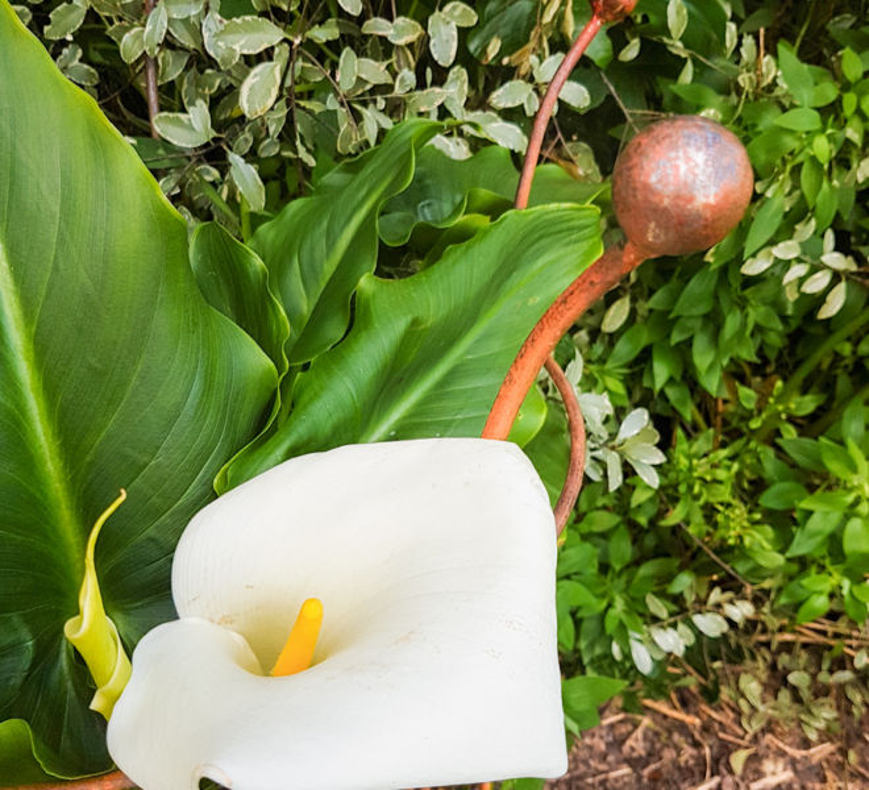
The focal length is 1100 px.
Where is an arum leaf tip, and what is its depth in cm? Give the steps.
Position in the image: (98, 628)
Edge pixels: (105, 718), (121, 489)
Size in pixels = √((121 − 105)² + (718 − 489)²) = 230 px
Real size ≈ 7.6 cm
Depth = focal length × real size / size in pixels = 1100 × 7.6 / 230 = 36.3 cm
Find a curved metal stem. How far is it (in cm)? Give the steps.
Position in the image: (556, 331)
Edge pixels: (482, 435), (628, 242)
Size in pixels = √((628 − 482)² + (435 − 242)²) = 242 px
Real size ≈ 8.6 cm
Depth = focal length × real size / size in pixels = 1100 × 8.6 / 242 = 39.1 cm
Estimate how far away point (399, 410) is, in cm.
48.7
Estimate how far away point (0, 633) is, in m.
0.438
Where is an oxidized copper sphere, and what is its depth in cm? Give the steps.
Position in the image: (681, 186)
Edge pixels: (627, 236), (735, 136)
Size in pixels = √((735 − 627)² + (236 − 136)²) = 147 px
Real size ≈ 4.8 cm
Depth = focal length × real size / size in pixels = 1100 × 4.8 / 147 = 35.9 cm
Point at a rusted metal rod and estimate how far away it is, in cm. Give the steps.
Position in the image: (574, 445)
Edge pixels: (557, 362), (564, 529)
Size in pixels = √((564 − 557)² + (529 − 362)²) = 167 px
Real size ≈ 6.6 cm
Depth = focal length × real size / size in pixels = 1100 × 6.6 / 167 = 43.5 cm
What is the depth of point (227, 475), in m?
0.441
